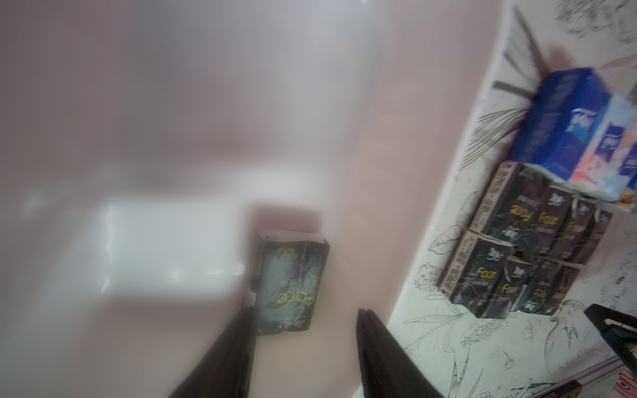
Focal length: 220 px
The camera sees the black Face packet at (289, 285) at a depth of 13.9 centimeters.
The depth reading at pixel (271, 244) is 13.0 centimeters.
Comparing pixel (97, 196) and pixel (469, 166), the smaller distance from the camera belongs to pixel (97, 196).
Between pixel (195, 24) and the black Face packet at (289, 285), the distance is 14.1 centimeters.
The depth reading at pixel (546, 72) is 18.9 centimeters.
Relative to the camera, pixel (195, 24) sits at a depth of 11.0 centimeters.
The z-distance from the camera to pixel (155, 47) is 10.8 centimeters.
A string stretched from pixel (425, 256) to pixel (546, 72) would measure 17.9 centimeters.
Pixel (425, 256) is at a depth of 20.9 centimeters.
